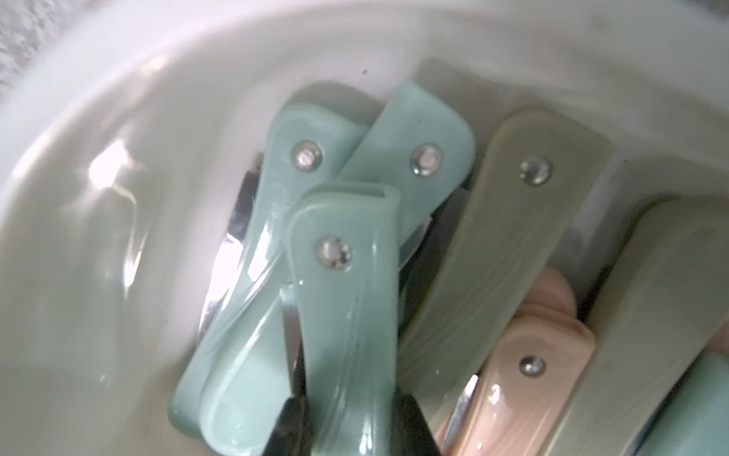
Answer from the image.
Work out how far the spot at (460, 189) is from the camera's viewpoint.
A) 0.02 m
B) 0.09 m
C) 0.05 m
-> B
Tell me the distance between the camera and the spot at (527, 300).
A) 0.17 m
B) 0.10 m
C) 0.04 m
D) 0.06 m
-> B
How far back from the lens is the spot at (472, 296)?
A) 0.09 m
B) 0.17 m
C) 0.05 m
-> A
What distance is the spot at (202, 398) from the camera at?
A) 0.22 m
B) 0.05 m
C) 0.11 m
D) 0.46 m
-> C
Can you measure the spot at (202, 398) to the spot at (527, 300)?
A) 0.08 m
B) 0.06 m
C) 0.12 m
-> A
